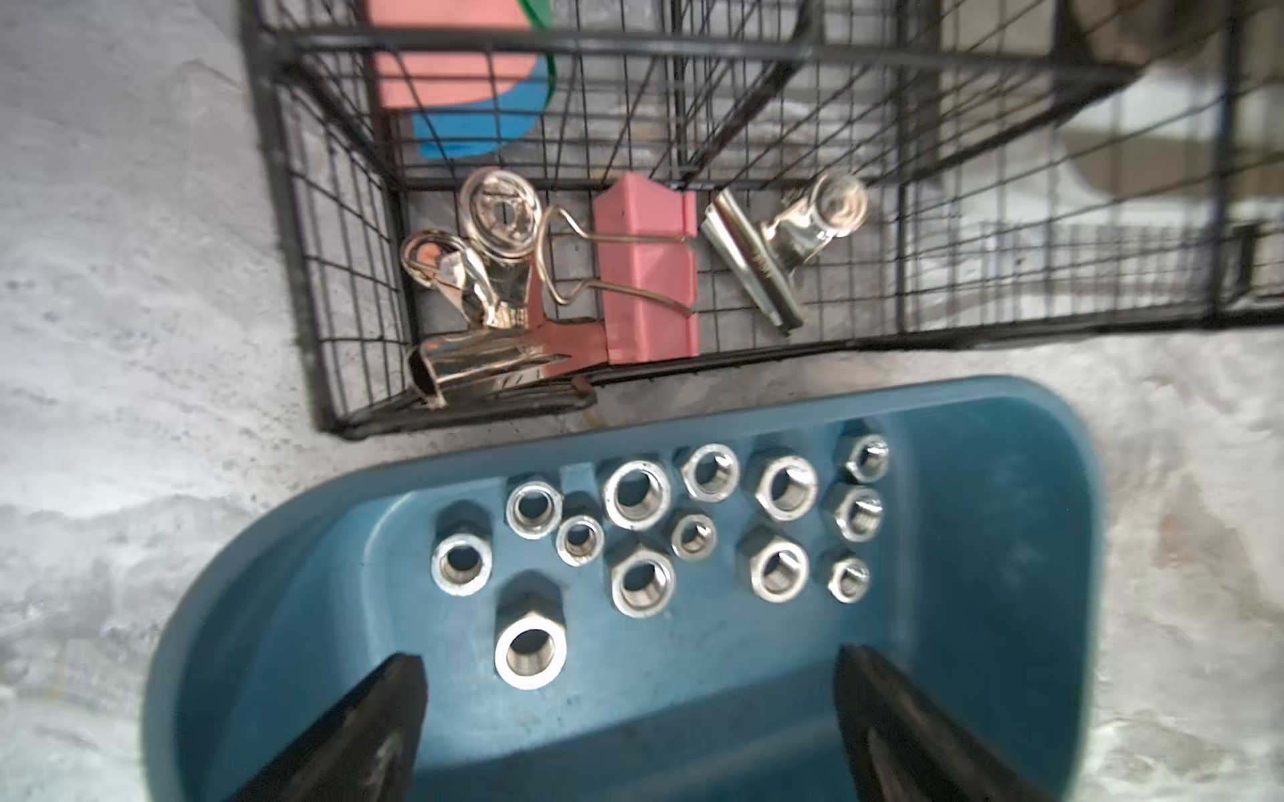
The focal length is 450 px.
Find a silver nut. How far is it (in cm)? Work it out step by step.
Position in the image: (644, 577)
Edge pixels: (643, 544), (643, 617)
Span in pixels = 617 - 544 = 73 px
Physical span: about 2.5 cm
Distance = focal length * physical span / span in pixels = 450 * 2.5 / 73 = 15.4 cm
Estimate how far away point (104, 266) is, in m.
0.122
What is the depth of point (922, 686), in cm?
19.5
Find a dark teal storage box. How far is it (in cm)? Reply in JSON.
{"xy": [689, 706], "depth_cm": 18.1}
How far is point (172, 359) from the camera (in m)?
0.128
